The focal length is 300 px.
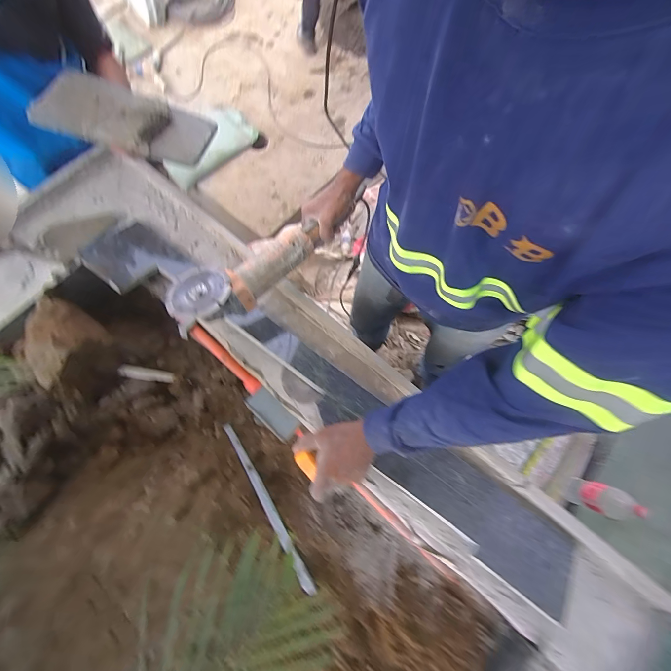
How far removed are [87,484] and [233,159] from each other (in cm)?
189.4

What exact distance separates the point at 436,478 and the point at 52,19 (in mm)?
1104

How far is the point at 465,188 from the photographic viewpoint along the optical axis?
8.98 inches

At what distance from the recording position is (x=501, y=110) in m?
0.170

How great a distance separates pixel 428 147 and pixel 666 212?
148mm

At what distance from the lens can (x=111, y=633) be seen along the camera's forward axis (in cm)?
44.8

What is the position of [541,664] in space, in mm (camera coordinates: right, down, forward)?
(333, 532, 486)

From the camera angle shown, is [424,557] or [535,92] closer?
[535,92]

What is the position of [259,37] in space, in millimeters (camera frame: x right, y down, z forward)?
(-526, -2068, 2085)

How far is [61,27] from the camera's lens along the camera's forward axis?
571 mm

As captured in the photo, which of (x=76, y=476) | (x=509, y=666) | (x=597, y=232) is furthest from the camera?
(x=76, y=476)

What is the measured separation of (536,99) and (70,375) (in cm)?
74.3

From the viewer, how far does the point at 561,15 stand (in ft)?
0.427

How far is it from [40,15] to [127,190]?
29.4 centimetres

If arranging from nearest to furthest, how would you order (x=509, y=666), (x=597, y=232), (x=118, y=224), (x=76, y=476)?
(x=597, y=232) → (x=509, y=666) → (x=76, y=476) → (x=118, y=224)

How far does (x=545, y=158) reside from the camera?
0.171 meters

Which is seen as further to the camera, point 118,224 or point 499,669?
point 118,224

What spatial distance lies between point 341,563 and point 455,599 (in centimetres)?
22.9

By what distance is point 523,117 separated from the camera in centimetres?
16.4

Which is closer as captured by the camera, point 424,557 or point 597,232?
point 597,232

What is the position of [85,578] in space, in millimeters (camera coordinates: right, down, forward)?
(-397, 385, 476)

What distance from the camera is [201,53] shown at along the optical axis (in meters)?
2.044

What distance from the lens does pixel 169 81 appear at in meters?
1.965
